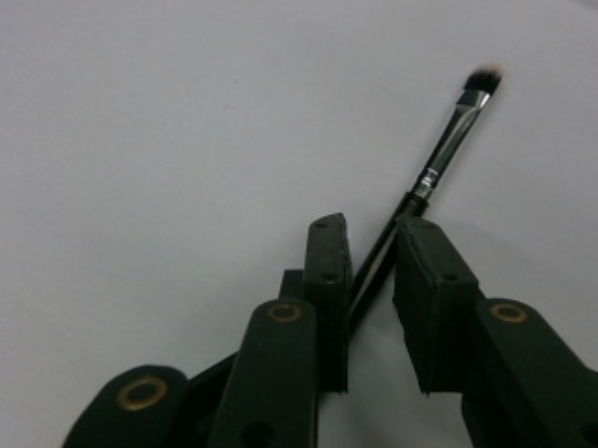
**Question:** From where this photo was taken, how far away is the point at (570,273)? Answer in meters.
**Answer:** 0.106 meters

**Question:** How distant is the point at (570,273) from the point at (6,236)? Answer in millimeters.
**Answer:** 161 millimeters

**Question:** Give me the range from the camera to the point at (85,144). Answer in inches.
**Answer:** 5.2 inches

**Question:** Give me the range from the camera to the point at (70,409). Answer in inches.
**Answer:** 4.3 inches

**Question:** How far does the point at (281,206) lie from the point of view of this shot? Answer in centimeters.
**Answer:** 12.0 centimeters

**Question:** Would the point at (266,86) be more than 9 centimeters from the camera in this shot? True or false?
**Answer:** True

